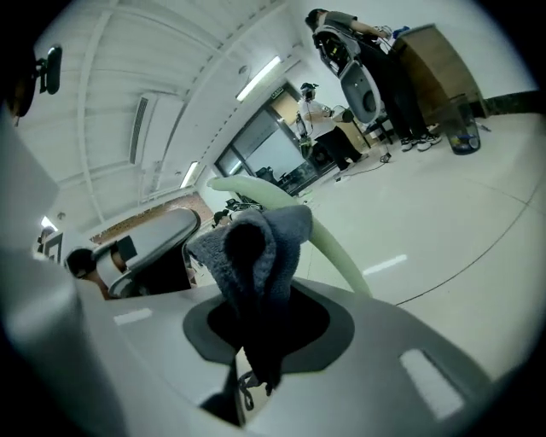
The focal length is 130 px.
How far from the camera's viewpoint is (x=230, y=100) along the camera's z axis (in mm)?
2445

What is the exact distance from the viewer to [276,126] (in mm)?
3083

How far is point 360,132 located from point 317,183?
1.332 m

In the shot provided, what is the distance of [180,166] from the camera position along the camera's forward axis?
127.66 inches

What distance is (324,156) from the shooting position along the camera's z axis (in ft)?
9.690

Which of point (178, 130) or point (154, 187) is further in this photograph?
point (154, 187)

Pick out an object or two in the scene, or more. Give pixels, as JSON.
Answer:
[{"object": "dark grey cloth", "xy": [252, 247]}, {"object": "toilet brush", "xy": [338, 256]}]

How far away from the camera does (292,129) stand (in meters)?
2.958

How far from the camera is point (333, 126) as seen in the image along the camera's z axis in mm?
1532

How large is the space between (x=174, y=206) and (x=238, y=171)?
2498 mm

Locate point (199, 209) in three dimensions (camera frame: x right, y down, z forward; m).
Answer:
(-2.771, -0.184, 4.400)

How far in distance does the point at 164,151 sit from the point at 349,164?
11.854ft

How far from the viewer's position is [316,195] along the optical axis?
1707 mm

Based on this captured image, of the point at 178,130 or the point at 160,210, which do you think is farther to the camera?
the point at 160,210

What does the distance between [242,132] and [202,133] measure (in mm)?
1203

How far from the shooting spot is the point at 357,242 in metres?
0.469

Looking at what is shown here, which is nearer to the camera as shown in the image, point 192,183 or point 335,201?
point 335,201

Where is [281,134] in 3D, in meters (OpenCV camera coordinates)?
(0.214, -2.136, 3.118)
